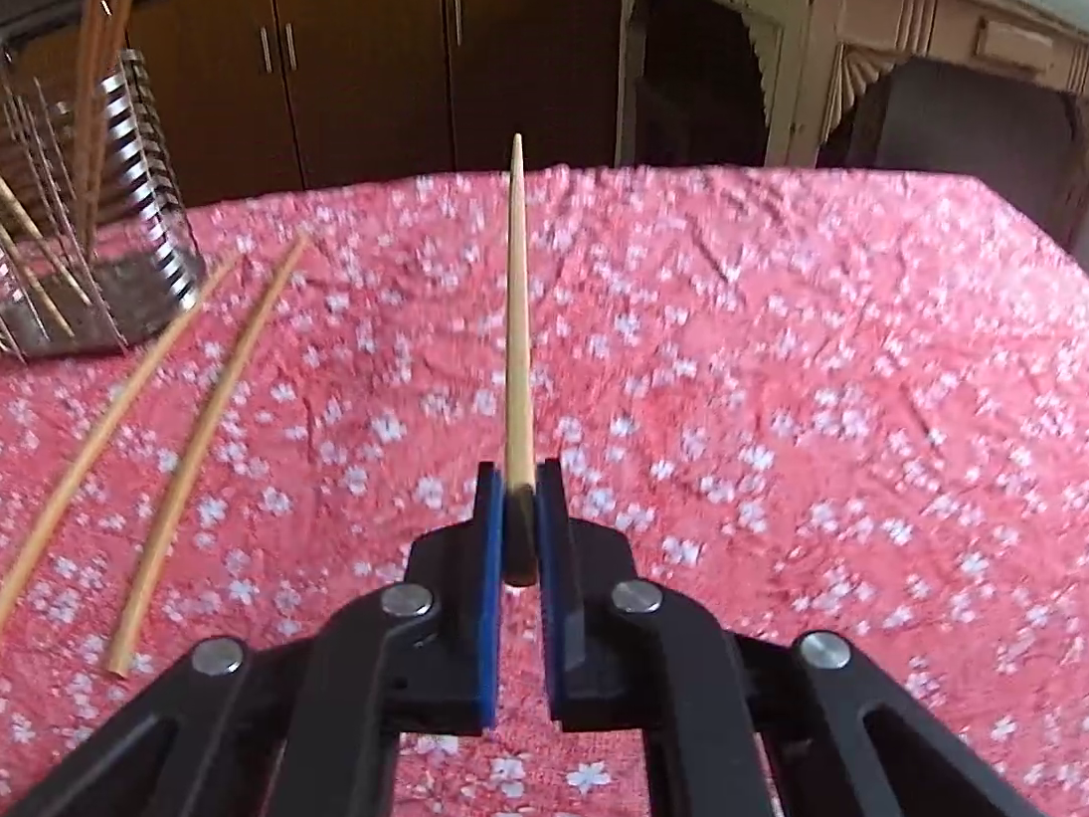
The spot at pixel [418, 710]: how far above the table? Its height is 9.8 cm.
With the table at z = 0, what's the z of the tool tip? The tips are 6.4 cm up.
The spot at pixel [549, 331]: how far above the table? It's 0.0 cm up.
